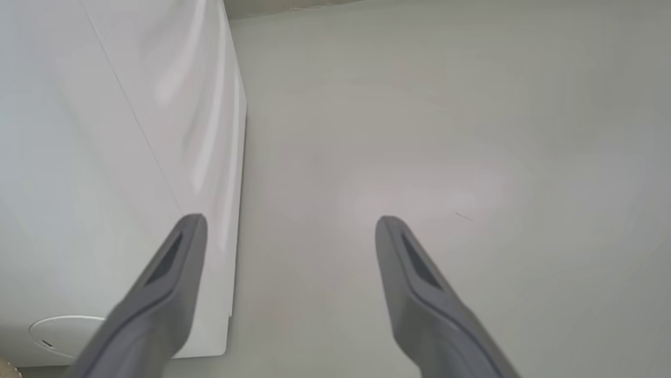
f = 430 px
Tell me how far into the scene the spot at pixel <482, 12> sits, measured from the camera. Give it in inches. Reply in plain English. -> The estimated depth of the spot at pixel <482, 12> from the camera is 35.5 inches.
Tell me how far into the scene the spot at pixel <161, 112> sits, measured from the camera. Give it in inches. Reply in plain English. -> The estimated depth of the spot at pixel <161, 112> from the camera is 11.3 inches.
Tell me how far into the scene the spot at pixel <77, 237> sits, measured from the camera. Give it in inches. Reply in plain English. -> The estimated depth of the spot at pixel <77, 237> from the camera is 10.0 inches.
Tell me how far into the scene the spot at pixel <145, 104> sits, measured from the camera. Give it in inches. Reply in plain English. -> The estimated depth of the spot at pixel <145, 104> from the camera is 10.1 inches.
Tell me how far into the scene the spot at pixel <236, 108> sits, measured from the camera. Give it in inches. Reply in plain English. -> The estimated depth of the spot at pixel <236, 108> from the camera is 24.3 inches.
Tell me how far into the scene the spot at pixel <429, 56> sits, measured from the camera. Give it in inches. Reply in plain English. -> The estimated depth of the spot at pixel <429, 56> from the camera is 31.9 inches.
